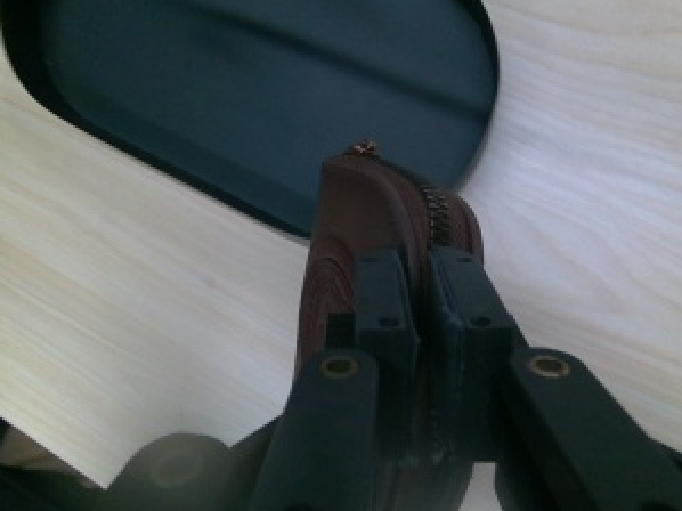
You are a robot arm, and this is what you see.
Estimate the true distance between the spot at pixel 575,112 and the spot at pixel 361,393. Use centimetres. 22.3
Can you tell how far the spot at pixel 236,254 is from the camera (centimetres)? 28.9
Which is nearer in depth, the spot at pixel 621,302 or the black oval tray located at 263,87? spot at pixel 621,302
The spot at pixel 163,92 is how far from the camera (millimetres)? 300
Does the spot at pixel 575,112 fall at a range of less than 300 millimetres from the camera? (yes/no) Yes.
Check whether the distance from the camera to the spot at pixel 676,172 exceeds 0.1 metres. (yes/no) Yes.
